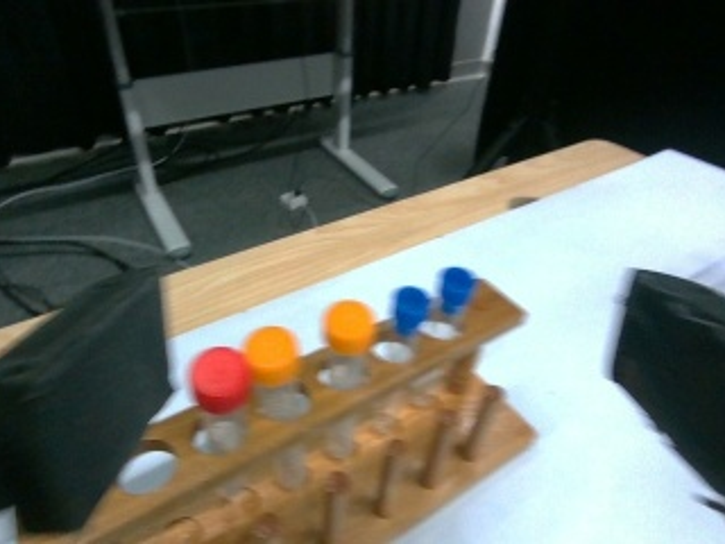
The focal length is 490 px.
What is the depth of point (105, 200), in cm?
164.4
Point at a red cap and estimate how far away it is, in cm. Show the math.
Location: (218, 368)
Endpoints: (220, 347), (220, 413)
Span in the image = 413 - 347 = 66 px
Actual span ≈ 2.2 cm
Depth = focal length × actual span / span in the image = 490 × 2.2 / 66 = 16.3 cm
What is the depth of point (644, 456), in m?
0.29
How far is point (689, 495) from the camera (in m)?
0.27
